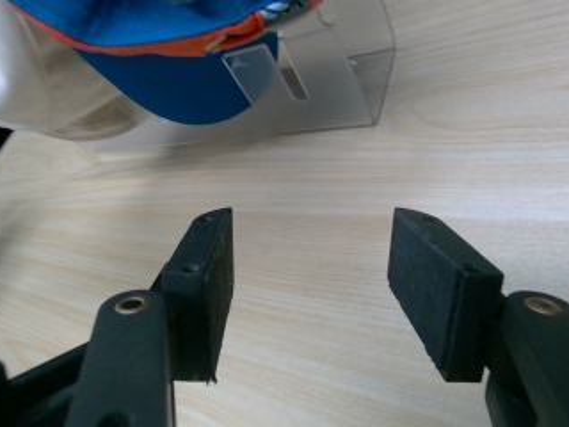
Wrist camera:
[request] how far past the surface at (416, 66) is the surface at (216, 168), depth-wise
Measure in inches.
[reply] about 1.8 inches
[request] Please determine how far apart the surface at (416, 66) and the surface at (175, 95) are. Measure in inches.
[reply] about 5.5 inches
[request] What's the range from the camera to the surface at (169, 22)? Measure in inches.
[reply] about 5.6 inches
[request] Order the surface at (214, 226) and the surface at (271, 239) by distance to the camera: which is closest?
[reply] the surface at (214, 226)
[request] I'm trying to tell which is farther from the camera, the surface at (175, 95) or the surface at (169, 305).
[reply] the surface at (175, 95)
